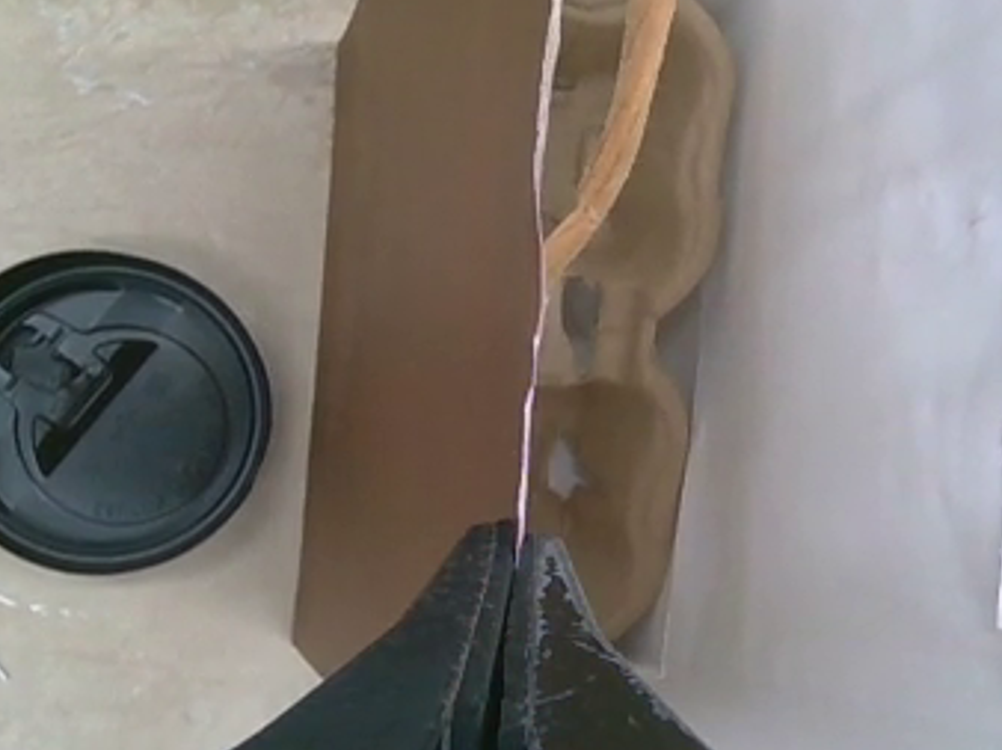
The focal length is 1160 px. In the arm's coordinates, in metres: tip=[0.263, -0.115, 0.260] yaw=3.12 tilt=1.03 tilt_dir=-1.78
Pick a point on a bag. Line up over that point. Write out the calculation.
Bag: at (979, 570)
Going straight down, the gripper lands at: (353, 553)
Gap right in the picture ~ 0.108 m
Gap up in the picture ~ -0.003 m
Picture right, in the arm's axes = (cos(yaw), sin(yaw)) = (cos(3.12), sin(3.12)) = (-1.000, 0.022)
Picture up, in the arm's axes = (-sin(yaw), cos(yaw)) = (-0.022, -1.000)
Move = gap right * picture right + gap up * picture up = 0.108 * (-1.000, 0.022) + (-0.003) * (-0.022, -1.000) = (-0.108, 0.005) m
New position = tip + move = (0.263, -0.115) + (-0.108, 0.005) = (0.155, -0.110) m
Distance to move = sqrt((-0.108)**2 + 0.005**2) = 0.108 m
Lined up to begin with (within 0.02 m)? 0.108 >= 0.02, so no
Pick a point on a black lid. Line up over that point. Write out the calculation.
Black lid: at (96, 392)
Going straight down, the gripper lands at: (353, 553)
Gap right in the picture ~ -0.066 m
Gap up in the picture ~ 0.046 m
Picture right, in the arm's axes = (cos(yaw), sin(yaw)) = (cos(3.12), sin(3.12)) = (-1.000, 0.022)
Picture up, in the arm's axes = (-sin(yaw), cos(yaw)) = (-0.022, -1.000)
Move = gap right * picture right + gap up * picture up = -0.066 * (-1.000, 0.022) + 0.046 * (-0.022, -1.000) = (0.065, -0.047) m
New position = tip + move = (0.263, -0.115) + (0.065, -0.047) = (0.328, -0.162) m
Distance to move = sqrt(0.065**2 + (-0.047)**2) = 0.080 m
Lined up to begin with (within 0.02 m)? 0.080 >= 0.02, so no
